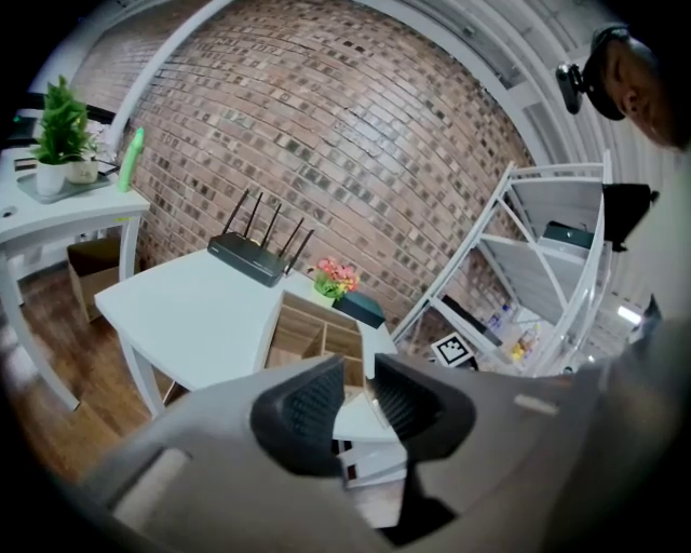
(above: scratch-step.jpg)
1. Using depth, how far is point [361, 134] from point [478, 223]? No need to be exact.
Roughly 71 cm.
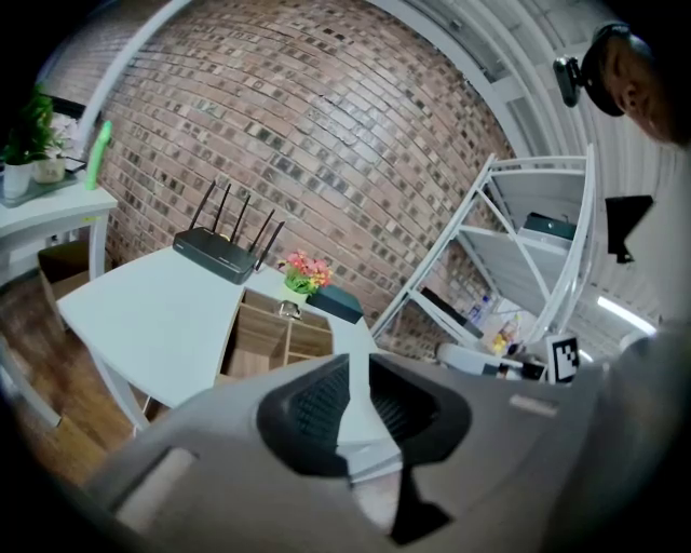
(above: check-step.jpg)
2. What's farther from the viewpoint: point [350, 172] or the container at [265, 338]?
Point [350, 172].
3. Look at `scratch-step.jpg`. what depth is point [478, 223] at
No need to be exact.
Roughly 69 cm.
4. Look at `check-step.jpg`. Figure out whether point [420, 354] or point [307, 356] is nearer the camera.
Point [307, 356].
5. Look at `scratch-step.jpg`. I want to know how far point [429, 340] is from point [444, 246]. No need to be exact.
Roughly 61 cm.
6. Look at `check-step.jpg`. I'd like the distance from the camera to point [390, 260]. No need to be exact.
Roughly 78 cm.
